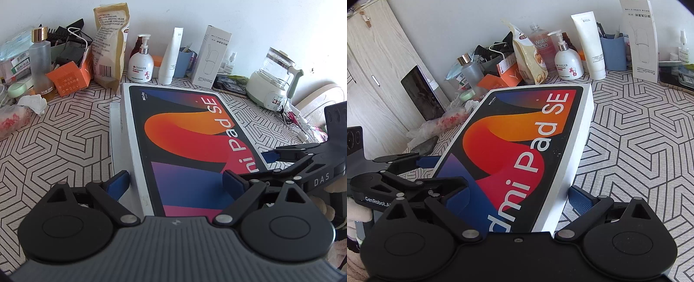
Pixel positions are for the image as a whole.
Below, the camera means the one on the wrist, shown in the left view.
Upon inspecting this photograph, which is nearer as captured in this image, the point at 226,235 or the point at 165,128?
the point at 226,235

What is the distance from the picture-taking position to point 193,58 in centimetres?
52.6

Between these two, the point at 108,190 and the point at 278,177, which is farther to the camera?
the point at 278,177

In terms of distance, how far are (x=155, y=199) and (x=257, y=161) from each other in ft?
0.466

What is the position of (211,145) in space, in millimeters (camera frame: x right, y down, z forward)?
(41, 13, 181)

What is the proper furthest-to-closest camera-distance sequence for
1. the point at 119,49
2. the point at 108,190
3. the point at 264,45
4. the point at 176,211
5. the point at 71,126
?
the point at 264,45, the point at 119,49, the point at 71,126, the point at 176,211, the point at 108,190

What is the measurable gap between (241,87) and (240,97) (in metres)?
0.062

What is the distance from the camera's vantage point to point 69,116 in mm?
288

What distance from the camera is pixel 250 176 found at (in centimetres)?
13.9

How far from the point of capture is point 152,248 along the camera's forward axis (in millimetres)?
43

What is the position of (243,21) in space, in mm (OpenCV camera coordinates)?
(273, -454, 496)

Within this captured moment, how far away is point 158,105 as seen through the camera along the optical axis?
201 mm

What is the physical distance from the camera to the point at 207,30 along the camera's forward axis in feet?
1.430

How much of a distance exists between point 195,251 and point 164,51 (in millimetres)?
593

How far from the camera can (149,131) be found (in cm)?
16.7

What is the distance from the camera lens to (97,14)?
312mm

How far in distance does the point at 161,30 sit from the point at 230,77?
0.335m
